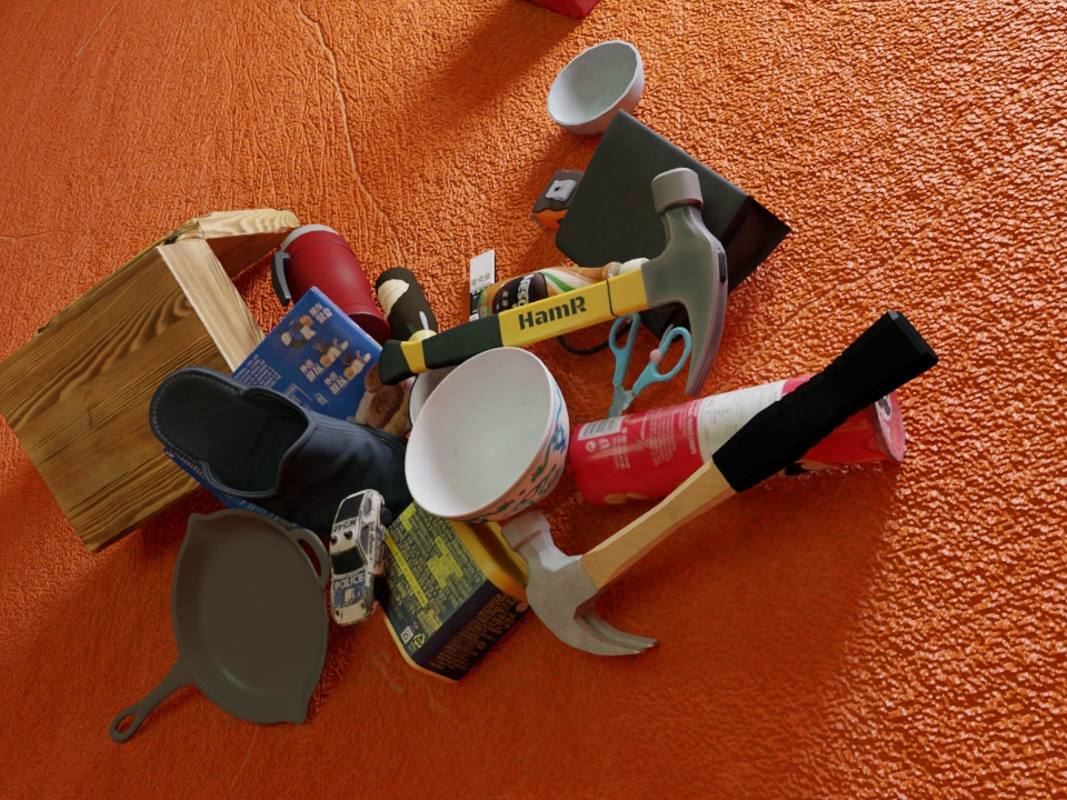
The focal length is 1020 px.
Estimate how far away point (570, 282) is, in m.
0.848
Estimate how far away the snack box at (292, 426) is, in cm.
96.1
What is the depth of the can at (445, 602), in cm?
83.2
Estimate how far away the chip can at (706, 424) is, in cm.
74.3
